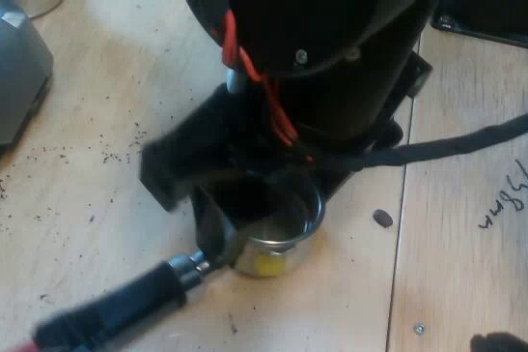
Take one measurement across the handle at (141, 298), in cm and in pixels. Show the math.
True size: about 8.7 cm
Edges: (45, 347), (207, 266)
Size in the image = sqrt((207 - 45)^2 + (347 - 266)^2) = 181 px
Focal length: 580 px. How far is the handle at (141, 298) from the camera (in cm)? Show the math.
Distance = focal length * true size / size in the image = 580 * 8.7 / 181 = 27.9 cm
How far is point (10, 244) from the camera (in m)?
0.321
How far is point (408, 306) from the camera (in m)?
0.321
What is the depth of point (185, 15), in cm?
42.5
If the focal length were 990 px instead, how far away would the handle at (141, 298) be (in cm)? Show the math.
Distance = focal length * true size / size in the image = 990 * 8.7 / 181 = 47.6 cm
